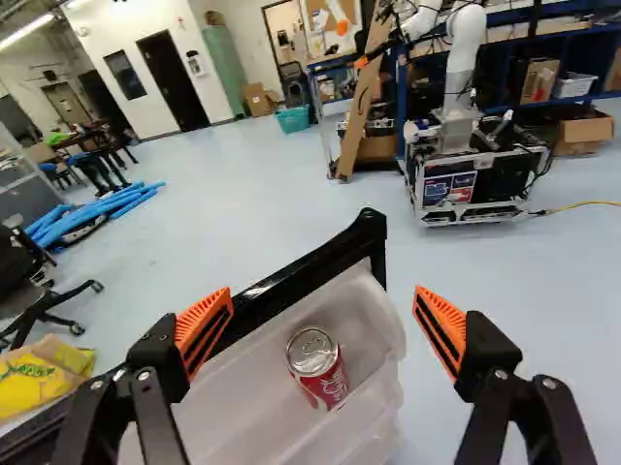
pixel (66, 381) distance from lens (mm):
992
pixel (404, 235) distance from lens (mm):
1421
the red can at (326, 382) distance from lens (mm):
236
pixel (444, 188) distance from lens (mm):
1219
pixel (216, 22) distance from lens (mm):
4722
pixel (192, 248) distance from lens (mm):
1754
